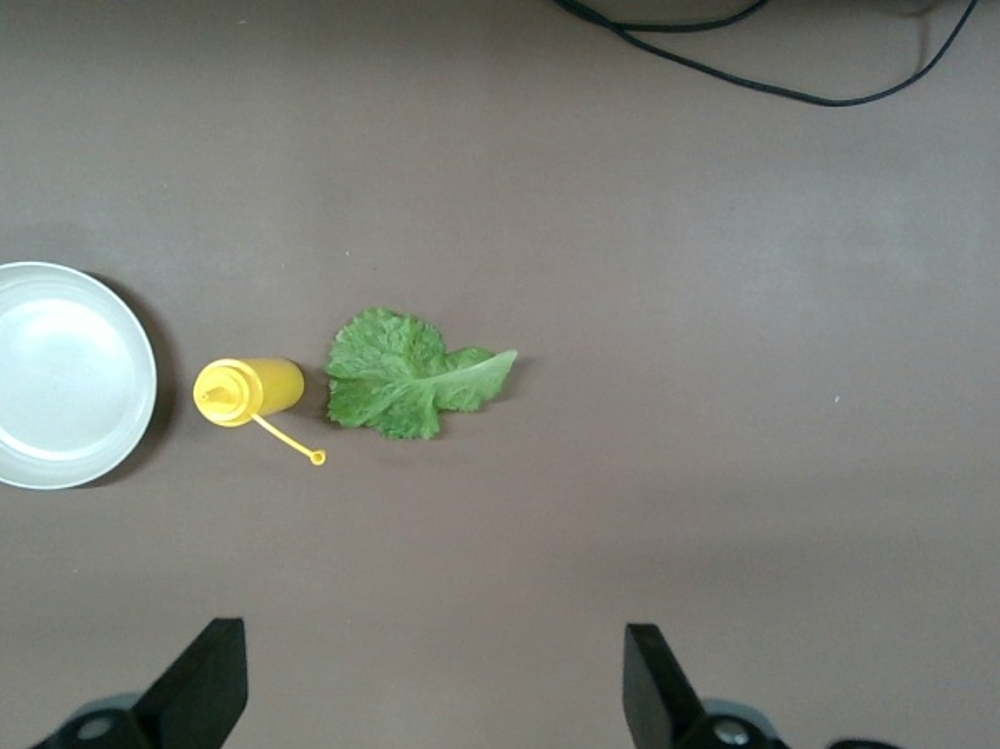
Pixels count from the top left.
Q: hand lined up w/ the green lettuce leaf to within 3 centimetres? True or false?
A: false
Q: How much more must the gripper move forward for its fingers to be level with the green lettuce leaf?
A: roughly 41.7 centimetres
